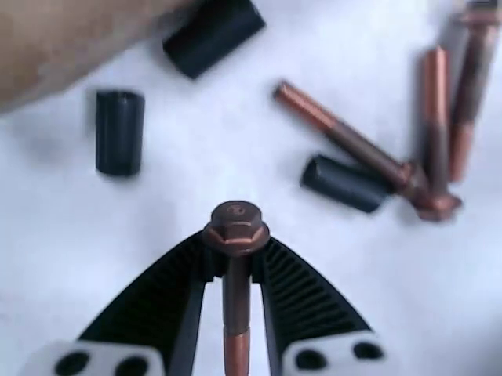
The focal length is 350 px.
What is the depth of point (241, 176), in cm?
17.2
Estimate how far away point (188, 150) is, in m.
0.167
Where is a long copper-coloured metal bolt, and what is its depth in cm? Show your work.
Location: (406, 176)
Edge pixels: (282, 81), (426, 192)
Size in the image = sqrt((426 - 282)^2 + (192 - 81)^2) = 182 px
Physical size ≈ 8.2 cm
Depth = focal length * physical size / size in the image = 350 * 8.2 / 182 = 15.8 cm
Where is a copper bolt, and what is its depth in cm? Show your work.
Location: (440, 205)
Edge pixels: (439, 221), (444, 50)
Size in the image = sqrt((444 - 439)^2 + (221 - 50)^2) = 171 px
Physical size ≈ 7.5 cm
Depth = focal length * physical size / size in the image = 350 * 7.5 / 171 = 15.4 cm
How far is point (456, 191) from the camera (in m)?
0.173
